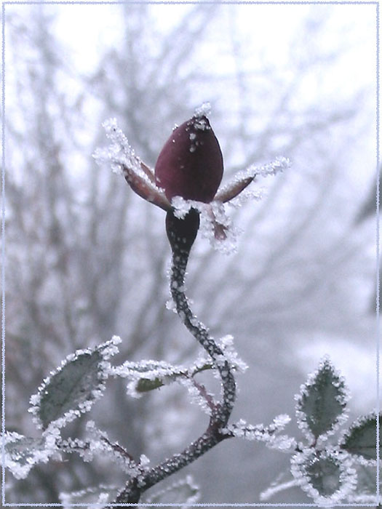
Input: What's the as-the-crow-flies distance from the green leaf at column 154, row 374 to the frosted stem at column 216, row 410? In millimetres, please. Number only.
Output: 18
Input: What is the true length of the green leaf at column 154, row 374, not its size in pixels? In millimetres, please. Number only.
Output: 24
